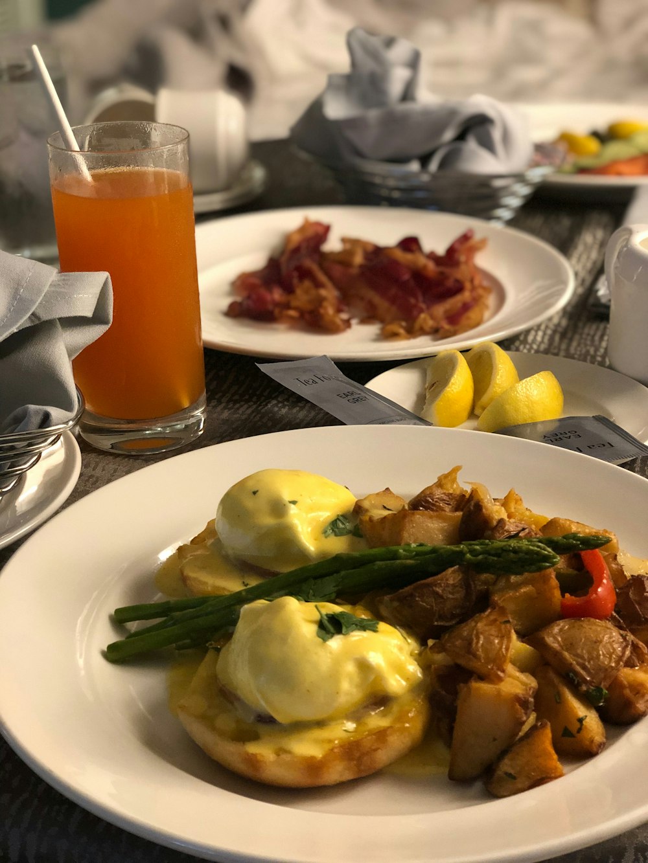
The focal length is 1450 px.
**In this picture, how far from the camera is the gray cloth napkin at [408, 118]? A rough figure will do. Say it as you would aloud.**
thirty-seven inches

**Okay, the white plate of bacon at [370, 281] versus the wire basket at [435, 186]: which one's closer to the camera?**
the white plate of bacon

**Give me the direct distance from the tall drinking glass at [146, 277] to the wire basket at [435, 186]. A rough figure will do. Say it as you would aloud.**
thirteen inches

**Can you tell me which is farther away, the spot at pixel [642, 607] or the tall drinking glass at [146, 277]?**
the tall drinking glass at [146, 277]

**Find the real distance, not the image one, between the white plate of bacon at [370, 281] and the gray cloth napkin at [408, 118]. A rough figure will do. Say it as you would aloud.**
seven inches

